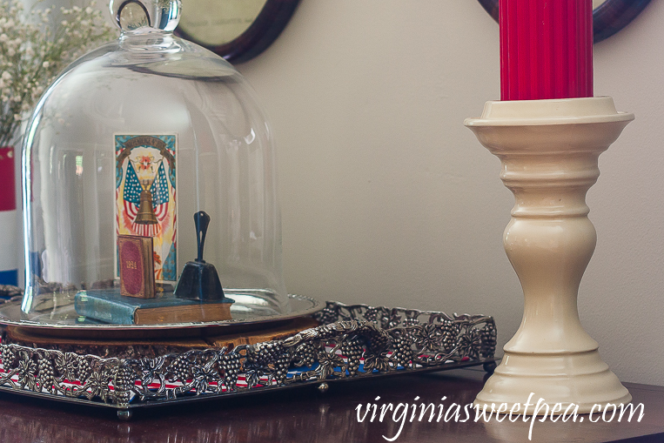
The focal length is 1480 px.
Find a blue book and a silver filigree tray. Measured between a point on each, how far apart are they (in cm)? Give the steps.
Blue book: pixel (146, 309), depth ≈ 126.1 cm
Silver filigree tray: pixel (164, 374), depth ≈ 116.1 cm
Offset across the image ≈ 4.3 cm
Depth offset = 126.1 - 116.1 = 10.0 cm
Distance = √(offset across the image² + depth offset²) = √(4.3² + 10.0²) = 10.9 cm
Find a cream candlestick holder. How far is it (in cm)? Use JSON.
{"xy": [551, 248], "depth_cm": 111.6}
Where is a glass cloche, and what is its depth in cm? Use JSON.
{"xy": [150, 181], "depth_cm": 135.2}
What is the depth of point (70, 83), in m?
1.442
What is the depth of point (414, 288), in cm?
150.5
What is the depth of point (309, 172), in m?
1.624
